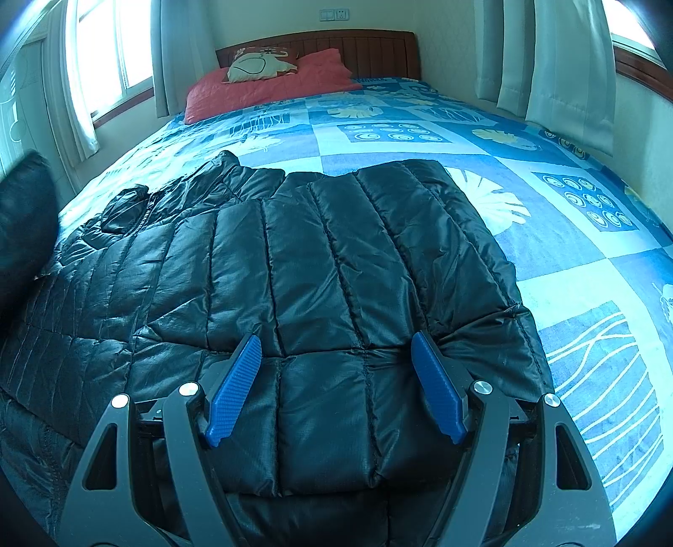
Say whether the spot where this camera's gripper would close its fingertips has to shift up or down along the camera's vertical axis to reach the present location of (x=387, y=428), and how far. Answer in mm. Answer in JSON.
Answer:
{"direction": "down", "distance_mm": 23}

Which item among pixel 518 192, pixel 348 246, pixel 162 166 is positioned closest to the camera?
pixel 348 246

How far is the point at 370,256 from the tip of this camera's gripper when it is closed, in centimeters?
4.8

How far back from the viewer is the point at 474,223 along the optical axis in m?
0.140

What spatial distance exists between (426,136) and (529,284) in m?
0.310

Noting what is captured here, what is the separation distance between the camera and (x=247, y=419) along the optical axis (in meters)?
0.087

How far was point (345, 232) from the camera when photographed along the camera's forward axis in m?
0.150

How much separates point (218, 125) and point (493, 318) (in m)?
0.839

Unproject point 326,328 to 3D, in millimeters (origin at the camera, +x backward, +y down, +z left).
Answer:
(-113, 25, 5)

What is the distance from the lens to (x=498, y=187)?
22.8cm

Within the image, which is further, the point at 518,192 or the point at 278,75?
the point at 278,75

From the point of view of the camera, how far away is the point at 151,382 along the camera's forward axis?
0.098 metres

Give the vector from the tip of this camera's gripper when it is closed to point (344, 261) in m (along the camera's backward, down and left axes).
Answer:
(-0.007, -0.042, -0.003)

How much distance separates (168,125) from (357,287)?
1.410 meters

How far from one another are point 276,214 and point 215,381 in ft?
0.389

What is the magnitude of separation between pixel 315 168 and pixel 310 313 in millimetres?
208

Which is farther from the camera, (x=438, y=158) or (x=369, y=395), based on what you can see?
(x=438, y=158)

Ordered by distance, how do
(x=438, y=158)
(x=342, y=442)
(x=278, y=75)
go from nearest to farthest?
(x=342, y=442) → (x=438, y=158) → (x=278, y=75)

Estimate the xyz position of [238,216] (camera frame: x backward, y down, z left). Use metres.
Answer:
(-0.170, -0.039, 0.069)

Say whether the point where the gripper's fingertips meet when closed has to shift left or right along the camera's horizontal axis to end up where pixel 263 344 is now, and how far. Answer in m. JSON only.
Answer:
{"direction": "left", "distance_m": 0.035}

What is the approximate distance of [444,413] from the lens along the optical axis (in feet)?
0.219

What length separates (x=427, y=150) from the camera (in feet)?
0.991

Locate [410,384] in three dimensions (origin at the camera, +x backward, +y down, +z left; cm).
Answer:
(-9.6, 4.6, -3.0)

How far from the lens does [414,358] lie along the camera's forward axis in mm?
99

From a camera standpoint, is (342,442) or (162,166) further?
(162,166)

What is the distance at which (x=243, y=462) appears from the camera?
0.245 ft

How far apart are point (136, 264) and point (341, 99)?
803 mm
